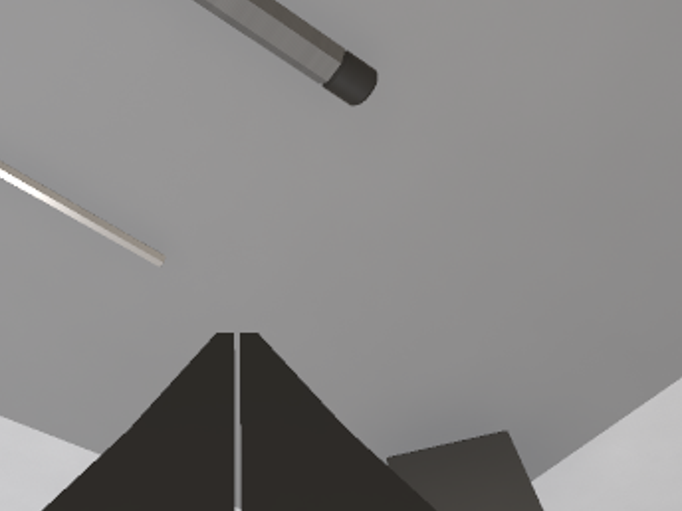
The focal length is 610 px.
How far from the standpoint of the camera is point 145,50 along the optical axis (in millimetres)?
139

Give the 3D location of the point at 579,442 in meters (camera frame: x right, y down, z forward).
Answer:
(0.083, 0.067, 0.245)

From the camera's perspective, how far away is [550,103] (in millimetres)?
163

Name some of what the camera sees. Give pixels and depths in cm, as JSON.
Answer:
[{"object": "block", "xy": [492, 510], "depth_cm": 21.3}]

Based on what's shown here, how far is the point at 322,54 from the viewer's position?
137 millimetres

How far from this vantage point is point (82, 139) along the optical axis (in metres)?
0.15

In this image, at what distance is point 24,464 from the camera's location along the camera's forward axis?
21.9 centimetres

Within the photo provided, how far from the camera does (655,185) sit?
0.598ft

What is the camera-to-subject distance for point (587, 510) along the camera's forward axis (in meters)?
0.27

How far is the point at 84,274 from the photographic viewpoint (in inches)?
6.80
